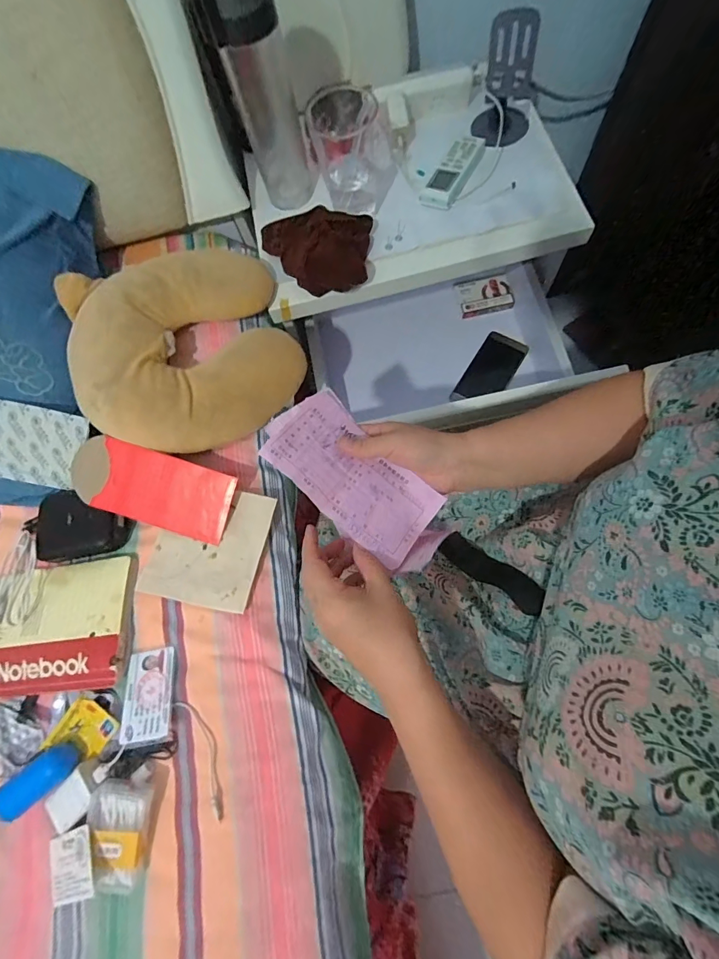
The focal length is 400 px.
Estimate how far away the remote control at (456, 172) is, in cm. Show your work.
Opposite edges: (475, 137), (431, 207)
Physical size across the line of sight ≈ 11.7 cm
Size in the image = sqrt((475 - 431)^2 + (207 - 137)^2) = 83 px
Depth = focal length * physical size / size in the image = 400 * 11.7 / 83 = 56.4 cm
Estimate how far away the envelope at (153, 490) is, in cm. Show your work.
Opposite edges: (72, 462), (230, 512)
Physical size across the line of sight ≈ 19.5 cm
Size in the image = sqrt((230 - 72)^2 + (512 - 462)^2) = 166 px
Depth = focal length * physical size / size in the image = 400 * 19.5 / 166 = 47.0 cm
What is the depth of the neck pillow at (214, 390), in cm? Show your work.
Opposite edges: (67, 355), (305, 355)
Physical size across the line of sight ≈ 30.2 cm
Size in the image = 305 - 67 = 238 px
Depth = focal length * physical size / size in the image = 400 * 30.2 / 238 = 50.8 cm
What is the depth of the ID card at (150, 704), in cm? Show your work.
Opposite edges: (148, 650), (143, 747)
Physical size across the line of sight ≈ 10.3 cm
Size in the image = sqrt((148 - 143)^2 + (747 - 650)^2) = 97 px
Depth = focal length * physical size / size in the image = 400 * 10.3 / 97 = 42.5 cm
